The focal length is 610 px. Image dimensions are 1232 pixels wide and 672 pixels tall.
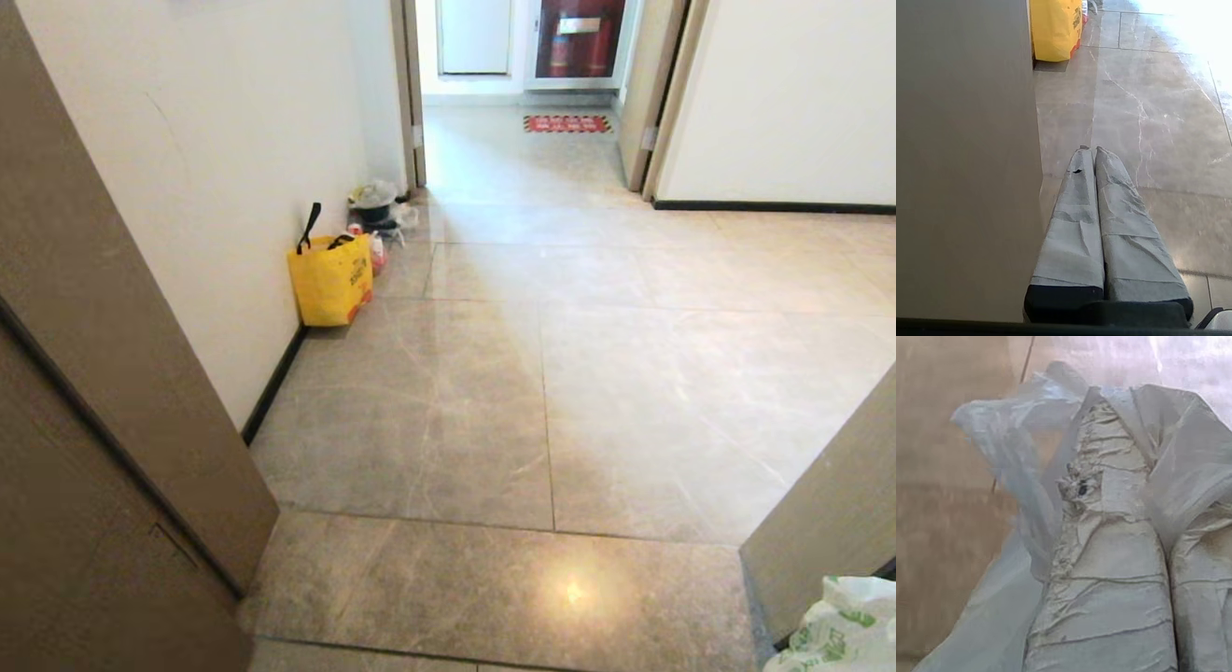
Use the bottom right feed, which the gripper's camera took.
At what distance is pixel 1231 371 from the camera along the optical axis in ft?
3.376

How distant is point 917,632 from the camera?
79.7 centimetres

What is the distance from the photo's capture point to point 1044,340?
109.1 cm

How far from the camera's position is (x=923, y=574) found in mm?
841

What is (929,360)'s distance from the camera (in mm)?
1074
